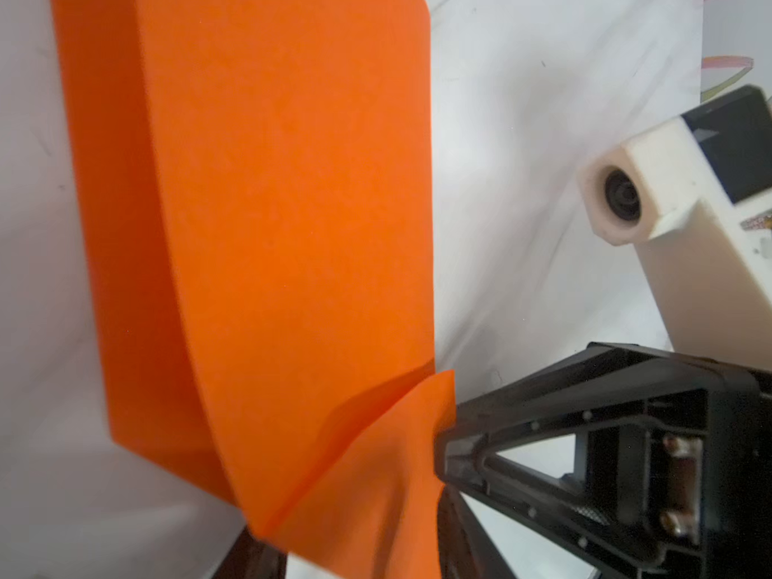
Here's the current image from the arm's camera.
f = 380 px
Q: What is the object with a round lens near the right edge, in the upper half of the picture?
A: It is a small camera in a pale housing.
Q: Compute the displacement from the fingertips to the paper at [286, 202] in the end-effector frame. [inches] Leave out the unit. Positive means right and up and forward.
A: (-0.6, 2.7, 0.9)
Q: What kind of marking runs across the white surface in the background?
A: Faint grey marble-like veins
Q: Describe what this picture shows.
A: A black robotic gripper is at a folded sheet of orange paper on a white marbled surface, with a pale-housed camera off to the right.
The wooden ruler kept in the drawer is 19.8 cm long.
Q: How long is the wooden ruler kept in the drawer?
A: 19.8 cm
